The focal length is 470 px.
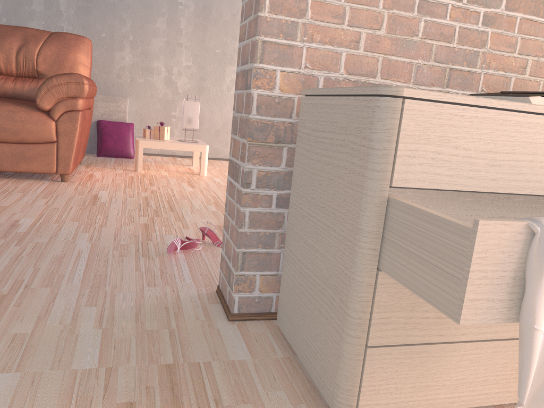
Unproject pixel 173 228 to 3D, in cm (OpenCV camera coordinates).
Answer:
(-44, 11, 209)

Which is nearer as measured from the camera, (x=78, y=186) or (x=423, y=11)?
(x=423, y=11)

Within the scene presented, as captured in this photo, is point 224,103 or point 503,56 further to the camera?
point 224,103

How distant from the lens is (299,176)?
1097 mm

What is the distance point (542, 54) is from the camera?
1.34 m

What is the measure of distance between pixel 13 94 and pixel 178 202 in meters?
1.52

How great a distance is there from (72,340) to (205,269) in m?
0.59

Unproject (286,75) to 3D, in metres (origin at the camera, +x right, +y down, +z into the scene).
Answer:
(0.04, -0.31, 1.15)

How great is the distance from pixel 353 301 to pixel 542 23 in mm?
1042

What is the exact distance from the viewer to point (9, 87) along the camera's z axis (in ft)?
10.4

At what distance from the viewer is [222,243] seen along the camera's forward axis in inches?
54.9

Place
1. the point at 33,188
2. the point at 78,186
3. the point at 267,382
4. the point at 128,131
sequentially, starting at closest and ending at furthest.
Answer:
1. the point at 267,382
2. the point at 33,188
3. the point at 78,186
4. the point at 128,131

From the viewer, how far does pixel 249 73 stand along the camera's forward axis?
1.16 m

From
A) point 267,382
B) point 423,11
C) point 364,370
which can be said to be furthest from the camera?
point 423,11

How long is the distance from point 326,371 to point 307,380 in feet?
0.36

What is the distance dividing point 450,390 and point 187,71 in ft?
13.7

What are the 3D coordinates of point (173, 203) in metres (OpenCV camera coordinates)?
(-0.54, 0.00, 2.60)

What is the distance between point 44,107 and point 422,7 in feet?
7.47

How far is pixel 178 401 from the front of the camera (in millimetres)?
892

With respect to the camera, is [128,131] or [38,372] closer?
[38,372]

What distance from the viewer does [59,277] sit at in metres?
1.42

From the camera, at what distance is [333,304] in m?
0.89

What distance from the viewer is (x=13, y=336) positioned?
106 cm
